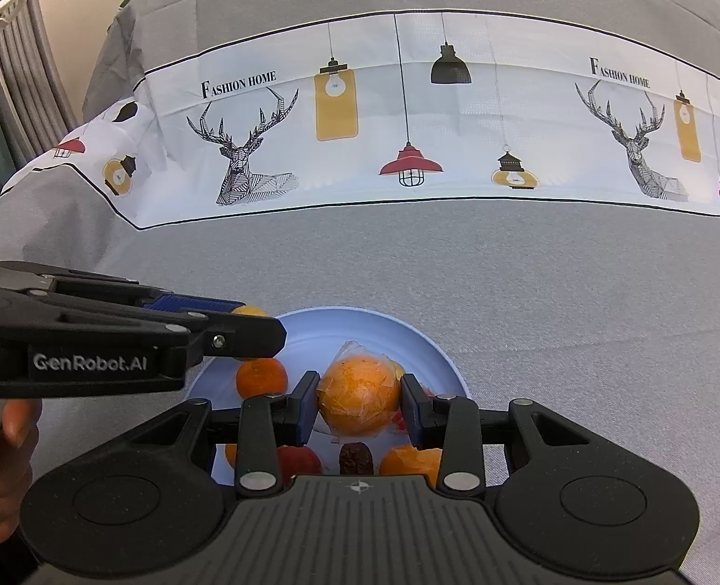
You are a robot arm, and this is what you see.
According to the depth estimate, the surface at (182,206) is 18.5 in from the camera.
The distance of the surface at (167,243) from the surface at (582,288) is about 19.3 in.
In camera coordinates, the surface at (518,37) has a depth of 14.5 in.
